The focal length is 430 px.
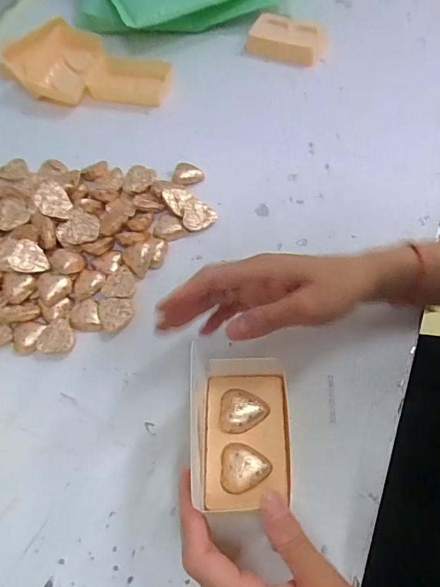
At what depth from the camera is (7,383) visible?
0.38 m

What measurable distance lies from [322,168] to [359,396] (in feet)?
0.84

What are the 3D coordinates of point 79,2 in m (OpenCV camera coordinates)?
(-0.219, -0.456, 0.708)

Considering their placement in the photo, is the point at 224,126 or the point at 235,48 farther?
the point at 235,48

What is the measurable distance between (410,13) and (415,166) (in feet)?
0.99

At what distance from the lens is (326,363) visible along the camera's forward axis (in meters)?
0.35

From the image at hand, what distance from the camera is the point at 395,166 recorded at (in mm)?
461

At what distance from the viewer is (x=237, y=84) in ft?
1.84

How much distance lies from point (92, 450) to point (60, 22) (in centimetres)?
54.8

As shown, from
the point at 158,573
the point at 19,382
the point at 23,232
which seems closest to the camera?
the point at 158,573

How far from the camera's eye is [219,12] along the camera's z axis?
60.7 cm

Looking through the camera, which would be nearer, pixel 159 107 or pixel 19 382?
pixel 19 382

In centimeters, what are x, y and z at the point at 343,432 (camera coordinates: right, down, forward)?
(9.6, 10.8, 32.3)

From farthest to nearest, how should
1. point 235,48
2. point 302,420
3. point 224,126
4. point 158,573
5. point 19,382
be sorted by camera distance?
point 235,48 → point 224,126 → point 19,382 → point 302,420 → point 158,573

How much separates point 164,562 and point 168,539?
14 mm

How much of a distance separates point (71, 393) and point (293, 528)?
21.7cm

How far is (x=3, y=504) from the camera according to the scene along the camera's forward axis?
325 mm

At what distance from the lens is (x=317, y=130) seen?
502 millimetres

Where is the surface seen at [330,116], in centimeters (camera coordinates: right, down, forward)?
(13.4, -21.1, 51.6)

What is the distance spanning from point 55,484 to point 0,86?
1.794 feet

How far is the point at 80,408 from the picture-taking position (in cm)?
36.0

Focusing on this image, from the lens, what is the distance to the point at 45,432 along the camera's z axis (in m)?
0.35

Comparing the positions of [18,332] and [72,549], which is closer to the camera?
[72,549]
